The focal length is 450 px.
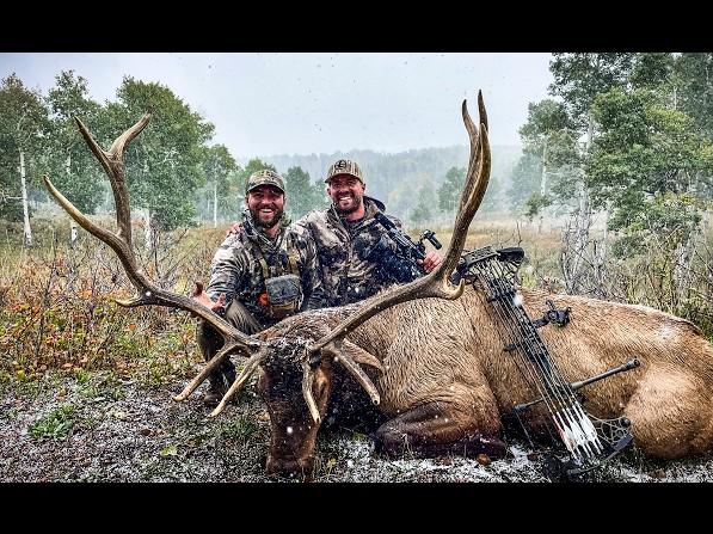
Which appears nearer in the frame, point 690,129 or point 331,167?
point 331,167

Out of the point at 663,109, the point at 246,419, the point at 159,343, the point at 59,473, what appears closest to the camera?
the point at 59,473

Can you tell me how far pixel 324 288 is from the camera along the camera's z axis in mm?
4361

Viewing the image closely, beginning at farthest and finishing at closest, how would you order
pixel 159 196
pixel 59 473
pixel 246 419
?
1. pixel 159 196
2. pixel 246 419
3. pixel 59 473

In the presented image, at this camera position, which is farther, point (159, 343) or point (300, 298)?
point (159, 343)

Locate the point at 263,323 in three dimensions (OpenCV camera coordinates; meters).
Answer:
(-0.83, 0.50, 4.04)

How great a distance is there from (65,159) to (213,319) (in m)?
6.70

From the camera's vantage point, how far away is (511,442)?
2966 mm

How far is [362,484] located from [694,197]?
539cm

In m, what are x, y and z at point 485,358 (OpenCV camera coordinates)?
(0.85, 0.60, 2.98)

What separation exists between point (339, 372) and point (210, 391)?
4.50 feet

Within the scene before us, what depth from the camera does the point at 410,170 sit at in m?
57.9

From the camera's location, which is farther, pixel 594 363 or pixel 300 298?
pixel 300 298

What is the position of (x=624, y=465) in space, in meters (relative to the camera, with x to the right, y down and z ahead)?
(1.58, 1.17, 2.67)

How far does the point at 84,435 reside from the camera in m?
3.19

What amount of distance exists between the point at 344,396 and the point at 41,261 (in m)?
5.22

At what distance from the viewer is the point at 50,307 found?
479cm

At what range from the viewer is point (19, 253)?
5751mm

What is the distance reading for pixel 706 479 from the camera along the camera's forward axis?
2591 mm

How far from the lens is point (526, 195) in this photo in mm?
38820

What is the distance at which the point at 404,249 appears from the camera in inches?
160

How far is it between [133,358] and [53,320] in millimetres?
1028

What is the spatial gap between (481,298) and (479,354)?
38 centimetres
